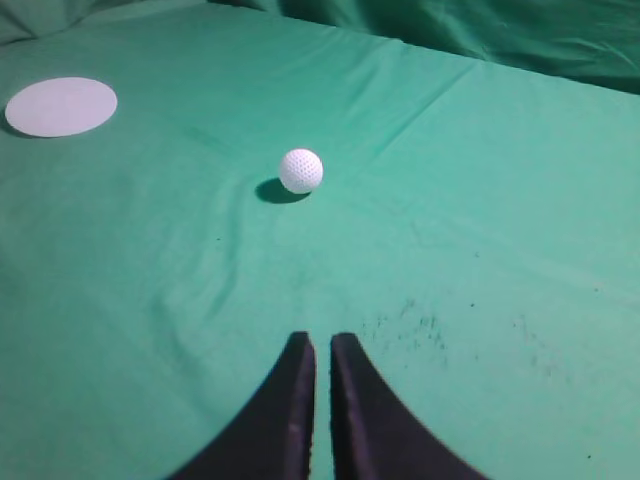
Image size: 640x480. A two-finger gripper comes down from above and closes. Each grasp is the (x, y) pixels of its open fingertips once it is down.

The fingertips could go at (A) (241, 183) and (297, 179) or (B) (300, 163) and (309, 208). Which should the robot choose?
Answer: B

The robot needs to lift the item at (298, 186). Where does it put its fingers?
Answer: [[272, 183], [328, 179]]

